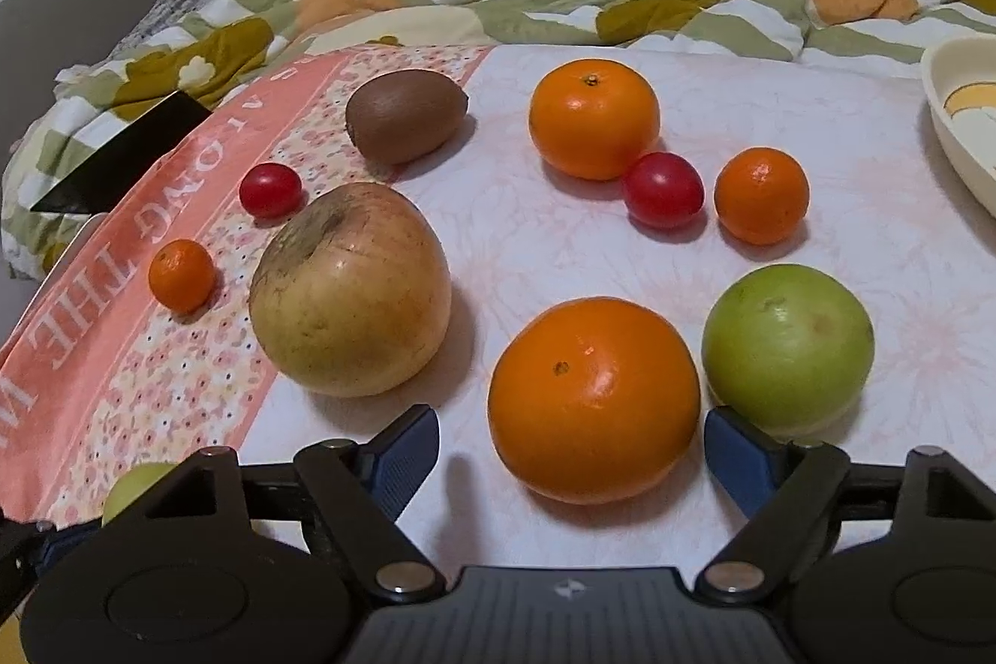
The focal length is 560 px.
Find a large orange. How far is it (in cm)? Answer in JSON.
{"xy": [594, 399], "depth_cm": 13.5}
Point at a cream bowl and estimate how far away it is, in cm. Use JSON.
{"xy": [951, 151], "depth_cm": 20.6}
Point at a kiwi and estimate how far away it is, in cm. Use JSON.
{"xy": [407, 115], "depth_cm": 25.4}
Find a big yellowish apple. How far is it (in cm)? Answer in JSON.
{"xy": [350, 290], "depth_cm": 15.4}
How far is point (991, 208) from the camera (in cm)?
19.2
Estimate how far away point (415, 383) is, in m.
0.195
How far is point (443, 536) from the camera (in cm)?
15.8
